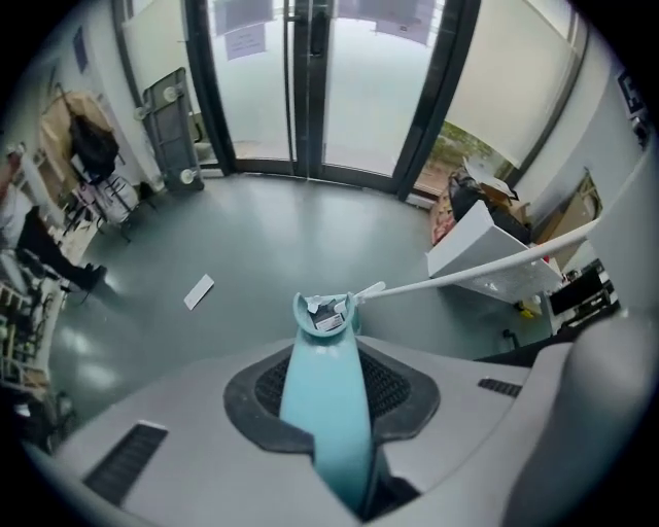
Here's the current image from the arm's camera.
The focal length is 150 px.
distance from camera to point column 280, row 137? 104.7 centimeters
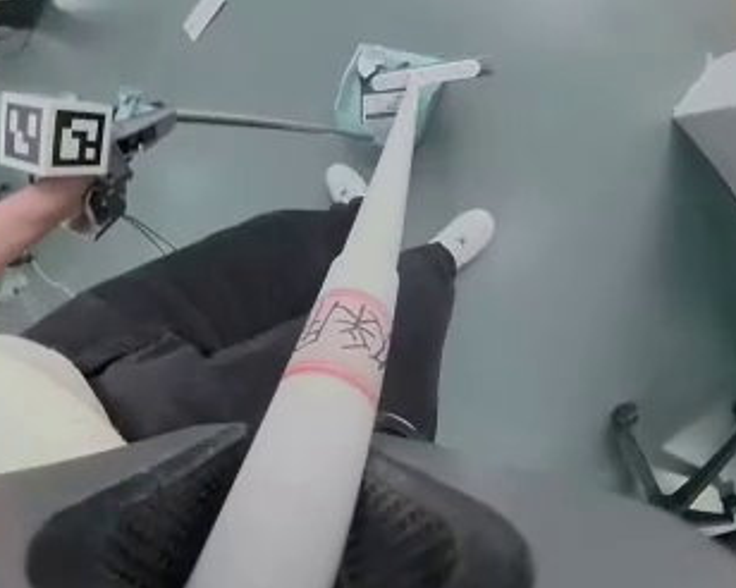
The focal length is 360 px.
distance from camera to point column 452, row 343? 109.0 centimeters
